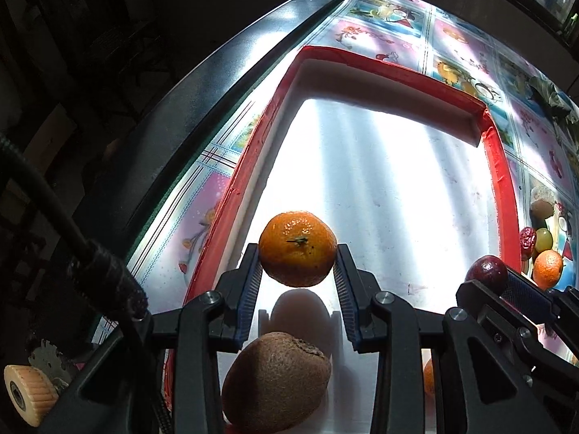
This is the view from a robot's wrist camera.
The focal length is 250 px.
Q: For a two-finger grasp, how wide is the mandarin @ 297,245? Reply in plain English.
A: To fit around the mandarin @ 297,245, the fingers should spread 0.034 metres.
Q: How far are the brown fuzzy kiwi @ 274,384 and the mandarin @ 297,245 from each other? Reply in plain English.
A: A straight line from the brown fuzzy kiwi @ 274,384 to the mandarin @ 297,245 would be 0.064 metres long.
